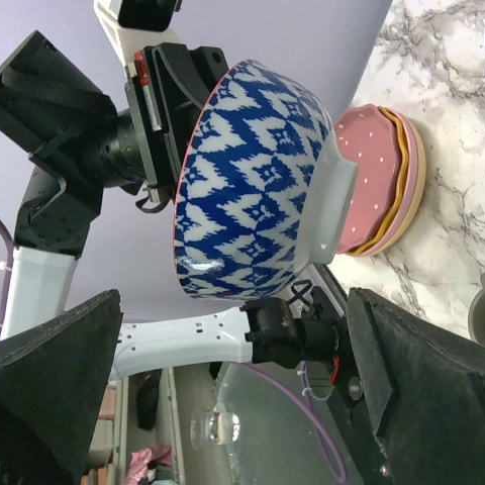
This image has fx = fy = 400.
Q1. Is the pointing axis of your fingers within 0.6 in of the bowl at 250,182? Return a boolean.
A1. false

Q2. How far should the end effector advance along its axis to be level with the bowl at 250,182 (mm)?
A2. around 28 mm

